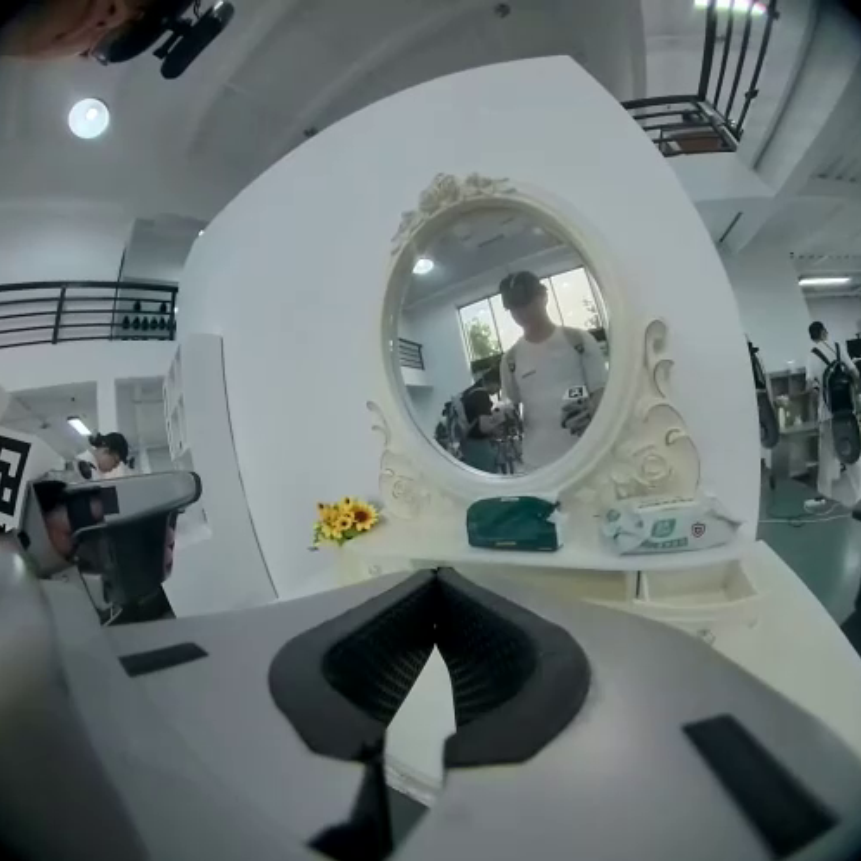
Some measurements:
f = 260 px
> Would you mind estimating how wide the pouch is? I need it in inches.
About 3.4 inches
> how long is the pouch
I need it in inches.
About 5.9 inches
